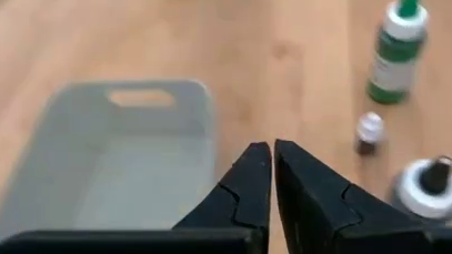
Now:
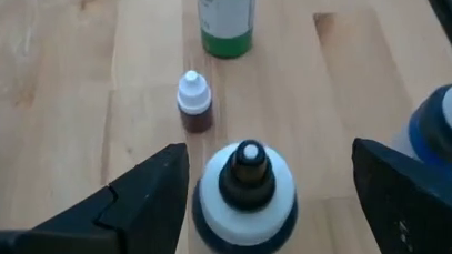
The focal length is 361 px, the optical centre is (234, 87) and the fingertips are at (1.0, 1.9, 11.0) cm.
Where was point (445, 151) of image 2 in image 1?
out of view
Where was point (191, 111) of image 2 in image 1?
[369, 141]
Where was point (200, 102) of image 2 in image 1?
[375, 134]
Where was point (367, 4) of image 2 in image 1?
out of view
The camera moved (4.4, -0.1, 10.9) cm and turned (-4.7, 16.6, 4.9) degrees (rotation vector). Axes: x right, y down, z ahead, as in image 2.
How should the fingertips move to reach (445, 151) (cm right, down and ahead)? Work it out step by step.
Same point in image 1: out of view, so can't triangulate
Estimated depth ≈ 12.7 cm
Right of the camera = (x - centre x) × depth / focal length = (445 - 234) × 12.7 / 361 = 7.4 cm
Down from the camera = (y - centre y) × depth / focal length = (151 - 87) × 12.7 / 361 = 2.3 cm
From the fingertips = (right, down, depth) - fingertips = (7.4, 2.3, 12.7) - (1.0, 1.9, 11.0) = (6.4, 0.4, 1.7) cm
Between the fingers? no
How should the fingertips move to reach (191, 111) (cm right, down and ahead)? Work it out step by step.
Same point in image 1: (369, 141)
Lens distortion: small
Corrected for the turn = (369, 141) rotated by (4.7, -16.6, -4.9) degrees = (261, 102)
Disparity in x = 261 - 191 = 70 px
Pixels from centre = 261 - 234 = 27 px
Depth = (focal length × move right - pixels from centre × move ahead) / disparity = (361 × 4.4 - 27 × 10.9) / 70 = (1588.4 - 294.3) / 70 = 1294.1 / 70 = 18.5 cm
Right of the camera = (x - centre x) × depth / focal length = (191 - 234) × 18.5 / 361 = -2.2 cm
Down from the camera = (y - centre y) × depth / focal length = (111 - 87) × 18.5 / 361 = 1.2 cm
From the fingertips = (right, down, depth) - fingertips = (-2.2, 1.2, 18.5) - (1.0, 1.9, 11.0) = (-3.2, -0.7, 7.5) cm
Between the fingers? no
